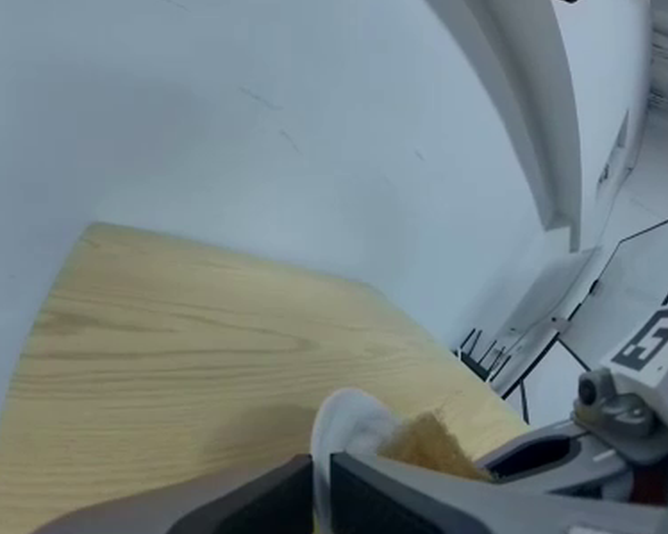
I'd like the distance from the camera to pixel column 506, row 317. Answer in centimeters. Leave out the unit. 123.3
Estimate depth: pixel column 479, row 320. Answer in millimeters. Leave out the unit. 1068
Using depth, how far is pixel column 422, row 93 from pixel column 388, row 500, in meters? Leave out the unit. 0.590
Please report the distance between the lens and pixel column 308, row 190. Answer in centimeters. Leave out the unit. 44.9
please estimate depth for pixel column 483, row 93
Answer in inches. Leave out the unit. 21.3
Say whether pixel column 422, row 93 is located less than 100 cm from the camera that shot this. Yes
